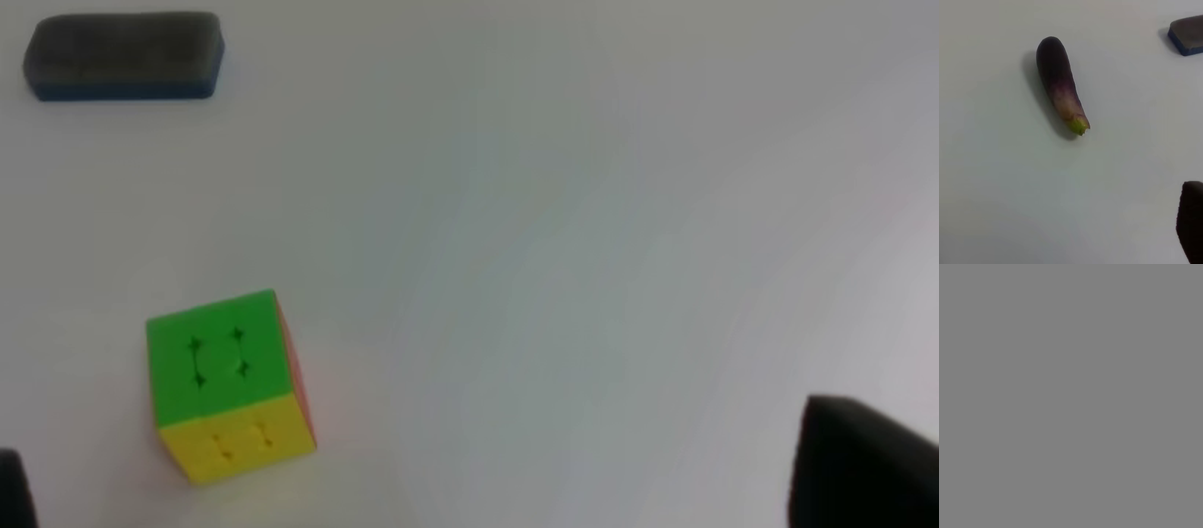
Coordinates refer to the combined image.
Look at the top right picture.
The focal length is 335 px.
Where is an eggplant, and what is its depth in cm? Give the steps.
Location: (1060, 82)
Edge pixels: (1045, 90), (1073, 81)
Size in the image = √((1073 - 1045)² + (90 - 81)²) = 29 px
Actual size ≈ 3.7 cm
Depth = focal length · actual size / size in the image = 335 · 3.7 / 29 = 42.7 cm
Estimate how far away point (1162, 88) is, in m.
0.46
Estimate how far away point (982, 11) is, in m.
0.56
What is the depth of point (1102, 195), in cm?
37.4
